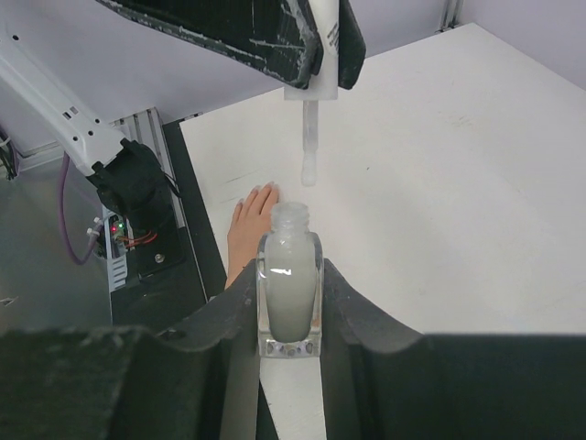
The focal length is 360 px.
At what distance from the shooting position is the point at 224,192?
0.603 meters

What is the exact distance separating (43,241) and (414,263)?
0.586 meters

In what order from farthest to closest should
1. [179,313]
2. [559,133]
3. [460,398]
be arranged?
[559,133] → [179,313] → [460,398]

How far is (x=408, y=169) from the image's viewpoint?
583 millimetres

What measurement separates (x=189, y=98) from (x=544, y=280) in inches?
28.81

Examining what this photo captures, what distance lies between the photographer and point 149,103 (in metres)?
0.759

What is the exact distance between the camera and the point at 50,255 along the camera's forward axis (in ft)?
1.855

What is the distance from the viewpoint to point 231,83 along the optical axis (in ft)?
2.616

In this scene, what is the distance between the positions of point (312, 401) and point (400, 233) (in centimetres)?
25.6

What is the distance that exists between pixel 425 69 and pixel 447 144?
0.229m

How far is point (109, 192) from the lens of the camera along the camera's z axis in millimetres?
460

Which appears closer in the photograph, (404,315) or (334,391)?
(334,391)

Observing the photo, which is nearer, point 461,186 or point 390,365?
point 390,365

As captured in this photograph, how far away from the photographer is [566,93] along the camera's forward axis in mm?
640

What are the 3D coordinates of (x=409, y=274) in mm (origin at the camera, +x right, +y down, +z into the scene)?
(154, 67, 475)

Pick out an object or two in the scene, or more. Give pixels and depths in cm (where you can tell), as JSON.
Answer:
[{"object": "brush", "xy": [310, 141]}, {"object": "open bottle", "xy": [290, 307], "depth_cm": 10.7}]

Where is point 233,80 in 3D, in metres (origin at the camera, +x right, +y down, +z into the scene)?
(-0.134, -0.322, 0.795)

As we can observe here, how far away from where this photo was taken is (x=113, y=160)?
17.65 inches
